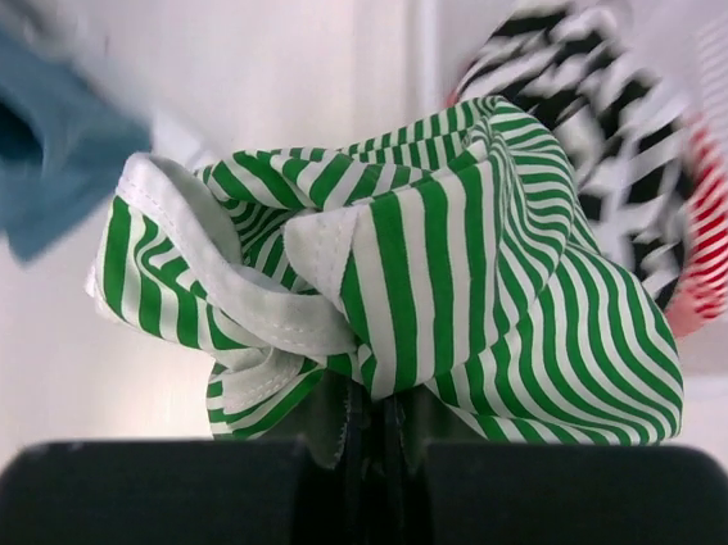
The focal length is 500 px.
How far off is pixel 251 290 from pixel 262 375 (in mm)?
22

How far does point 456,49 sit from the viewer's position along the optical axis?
40.0 cm

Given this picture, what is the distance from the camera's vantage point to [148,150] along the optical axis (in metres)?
0.448

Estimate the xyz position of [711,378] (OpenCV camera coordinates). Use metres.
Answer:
(0.253, 0.077, 0.352)

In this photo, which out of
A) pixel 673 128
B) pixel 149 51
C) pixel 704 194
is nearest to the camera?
pixel 673 128

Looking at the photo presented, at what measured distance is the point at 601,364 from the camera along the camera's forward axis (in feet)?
0.442

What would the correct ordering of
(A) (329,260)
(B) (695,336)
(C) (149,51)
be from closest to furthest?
(A) (329,260), (B) (695,336), (C) (149,51)

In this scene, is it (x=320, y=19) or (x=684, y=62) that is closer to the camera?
(x=684, y=62)

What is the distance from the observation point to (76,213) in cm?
45.3

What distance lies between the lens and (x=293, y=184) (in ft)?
0.395

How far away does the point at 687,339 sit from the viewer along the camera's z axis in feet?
1.316

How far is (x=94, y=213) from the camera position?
457mm

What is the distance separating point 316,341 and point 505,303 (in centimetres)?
5.1

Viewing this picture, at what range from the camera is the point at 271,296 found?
0.351 ft

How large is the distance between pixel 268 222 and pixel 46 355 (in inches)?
15.75

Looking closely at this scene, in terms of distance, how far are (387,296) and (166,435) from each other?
1.280ft

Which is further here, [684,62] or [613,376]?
[684,62]

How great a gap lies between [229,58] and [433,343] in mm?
457

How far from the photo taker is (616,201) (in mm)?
315

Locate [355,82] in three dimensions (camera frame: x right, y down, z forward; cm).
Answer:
(-0.8, -18.0, 48.2)

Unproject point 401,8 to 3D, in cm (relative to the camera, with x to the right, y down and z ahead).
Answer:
(3.7, -25.9, 49.5)

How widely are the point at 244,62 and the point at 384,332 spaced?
1.477ft

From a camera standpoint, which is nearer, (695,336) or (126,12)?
(695,336)
